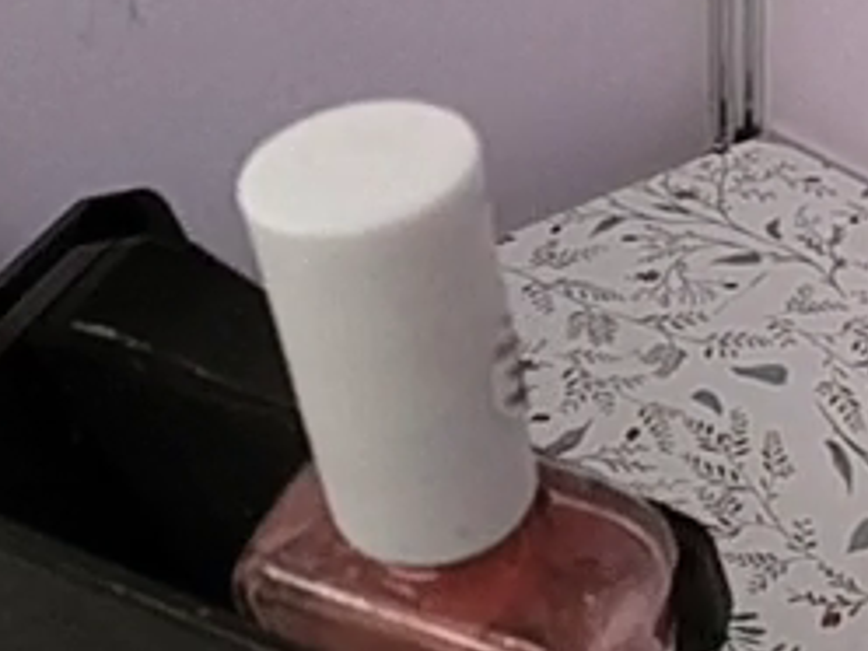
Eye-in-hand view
Q: What width must the gripper clear to close on the white cap?
A: roughly 1.4 centimeters
Q: In the actual world, the white cap @ 362,201 is how far from the bottle @ 432,554?
A: roughly 3.0 centimeters
